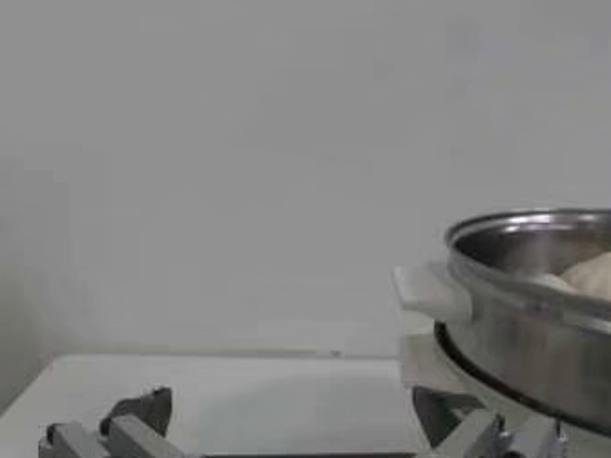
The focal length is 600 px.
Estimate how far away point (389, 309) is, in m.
0.74
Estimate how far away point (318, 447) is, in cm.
56.8
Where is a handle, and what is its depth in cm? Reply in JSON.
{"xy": [433, 294], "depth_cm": 39.3}
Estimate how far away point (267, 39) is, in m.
0.67
